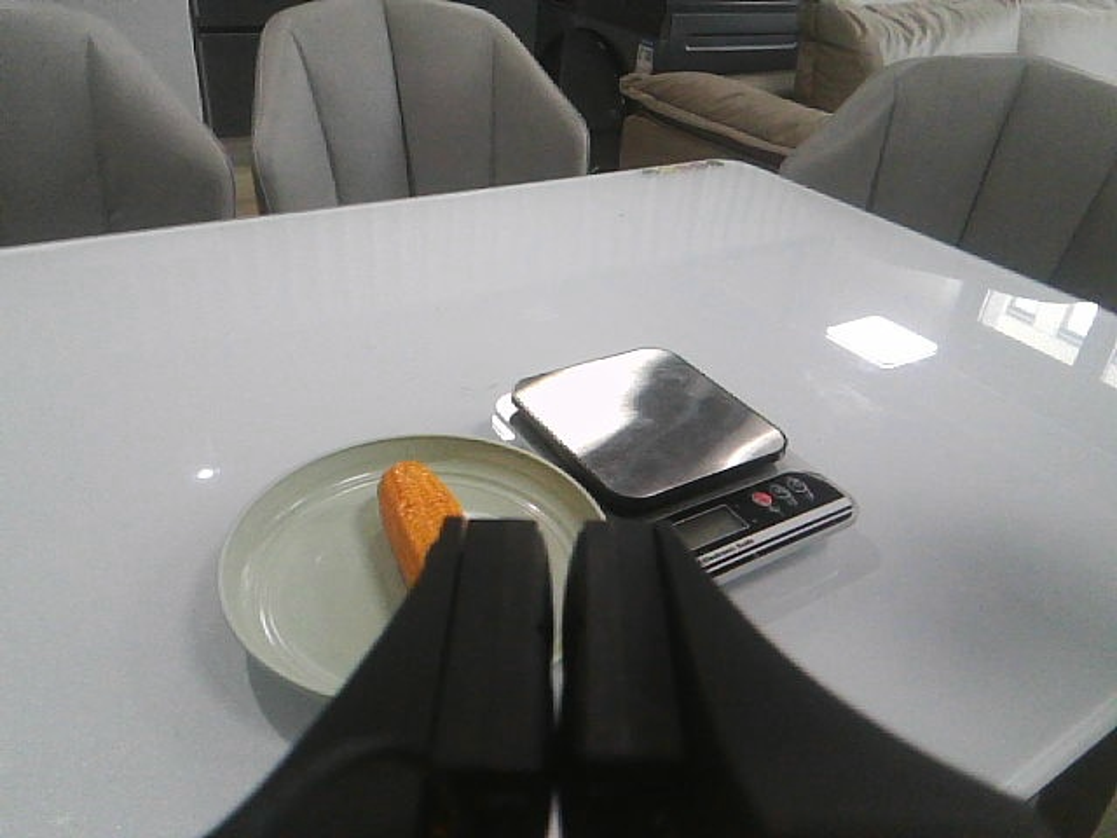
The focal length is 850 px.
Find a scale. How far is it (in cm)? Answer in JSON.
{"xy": [660, 444], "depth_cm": 51.9}
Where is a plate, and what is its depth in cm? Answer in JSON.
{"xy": [311, 589], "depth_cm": 43.4}
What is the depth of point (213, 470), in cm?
52.9
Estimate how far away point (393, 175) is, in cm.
126.4
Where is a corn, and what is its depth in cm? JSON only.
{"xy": [416, 501], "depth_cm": 44.5}
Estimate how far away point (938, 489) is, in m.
0.568
